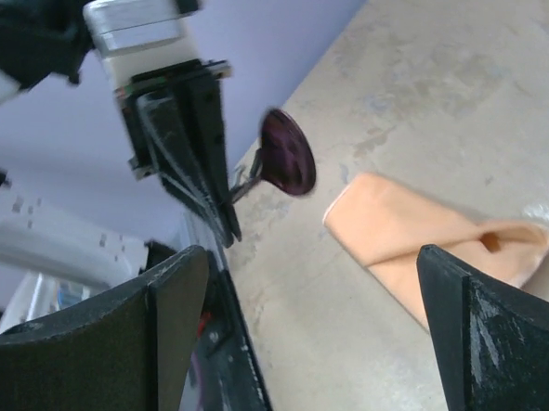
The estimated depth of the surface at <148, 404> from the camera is 3.9 in.
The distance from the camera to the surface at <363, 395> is 15.9 in.
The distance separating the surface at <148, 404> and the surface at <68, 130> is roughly 30.3 in.
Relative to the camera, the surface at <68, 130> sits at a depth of 30.1 in.
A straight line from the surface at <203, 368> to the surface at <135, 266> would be 7.5 in long.
